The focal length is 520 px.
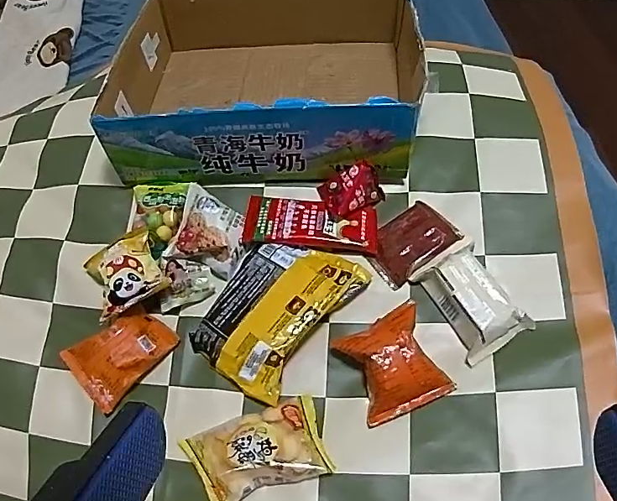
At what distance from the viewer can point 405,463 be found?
412 mm

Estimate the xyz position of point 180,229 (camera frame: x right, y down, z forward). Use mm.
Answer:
(-134, -22, 531)

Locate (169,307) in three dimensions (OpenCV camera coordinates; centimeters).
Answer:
(-14.3, 5.7, 51.5)

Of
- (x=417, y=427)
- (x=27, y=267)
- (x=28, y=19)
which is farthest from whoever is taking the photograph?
(x=28, y=19)

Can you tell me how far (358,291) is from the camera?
19.55 inches

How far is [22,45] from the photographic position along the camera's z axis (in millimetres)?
1320

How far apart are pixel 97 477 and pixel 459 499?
1.193 feet

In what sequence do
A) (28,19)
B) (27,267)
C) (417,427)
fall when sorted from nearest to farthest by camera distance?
(417,427)
(27,267)
(28,19)

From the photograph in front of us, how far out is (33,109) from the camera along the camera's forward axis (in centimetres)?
66.4

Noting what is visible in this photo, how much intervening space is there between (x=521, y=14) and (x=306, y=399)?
201.4 cm

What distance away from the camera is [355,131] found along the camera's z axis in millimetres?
501

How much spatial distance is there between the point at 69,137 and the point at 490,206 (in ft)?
1.708

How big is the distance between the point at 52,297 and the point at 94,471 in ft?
1.551

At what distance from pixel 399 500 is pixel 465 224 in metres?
0.278

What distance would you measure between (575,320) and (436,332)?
13.5cm

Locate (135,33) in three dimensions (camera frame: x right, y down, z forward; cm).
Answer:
(-23.1, -27.8, 60.5)

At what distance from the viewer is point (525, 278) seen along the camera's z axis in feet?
1.553

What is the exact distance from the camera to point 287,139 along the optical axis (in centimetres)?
51.7

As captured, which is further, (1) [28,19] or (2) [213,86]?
(1) [28,19]

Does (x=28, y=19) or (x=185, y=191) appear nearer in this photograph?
(x=185, y=191)

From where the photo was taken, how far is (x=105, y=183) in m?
0.577

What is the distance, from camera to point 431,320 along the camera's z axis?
47.1cm
